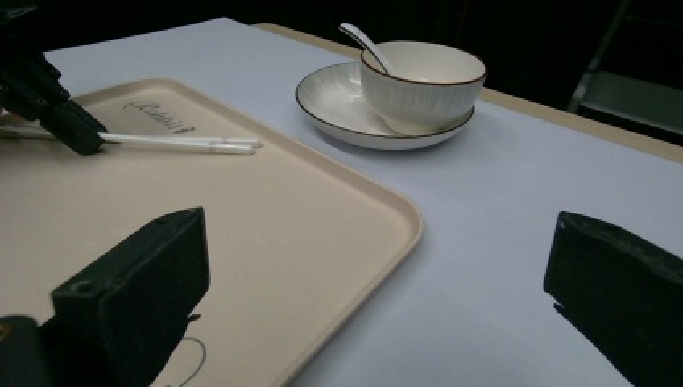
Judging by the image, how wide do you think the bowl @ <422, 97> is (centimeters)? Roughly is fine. Approx. 10 centimeters
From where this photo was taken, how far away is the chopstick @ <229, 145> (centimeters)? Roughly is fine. Approx. 31 centimeters
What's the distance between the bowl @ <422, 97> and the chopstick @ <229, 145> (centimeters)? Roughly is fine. Approx. 17 centimeters
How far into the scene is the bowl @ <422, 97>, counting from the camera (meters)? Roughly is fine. Approx. 0.28 meters
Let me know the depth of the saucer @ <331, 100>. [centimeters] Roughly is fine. Approx. 38 centimeters
